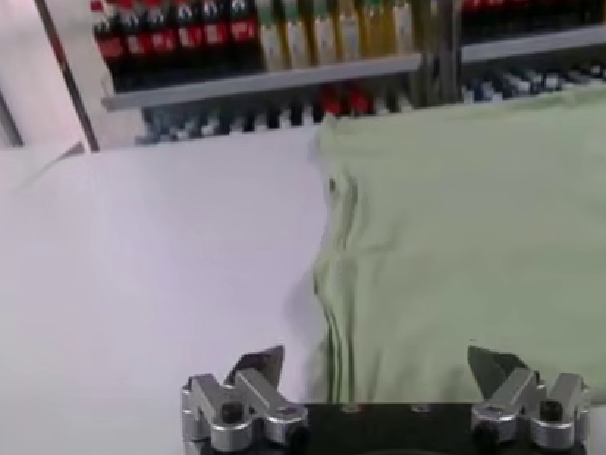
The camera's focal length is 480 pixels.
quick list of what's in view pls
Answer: Cloth, white tabletop, bottles, shelves, gripper jaws
Find the distance between the spot at pixel (x=52, y=303) and the camera.
Answer: 35 cm.
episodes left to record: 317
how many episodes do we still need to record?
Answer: There are 317 episodes left to record.
Check if the spot at pixel (x=597, y=358) is closer to camera than the point at (x=333, y=291). (yes/no)
Answer: Yes.
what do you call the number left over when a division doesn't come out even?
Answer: The remainder
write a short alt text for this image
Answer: A gripper's jaws point toward a folded green cloth on a white table, with shelves of bottled drinks behind.
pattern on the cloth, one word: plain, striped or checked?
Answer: Plain
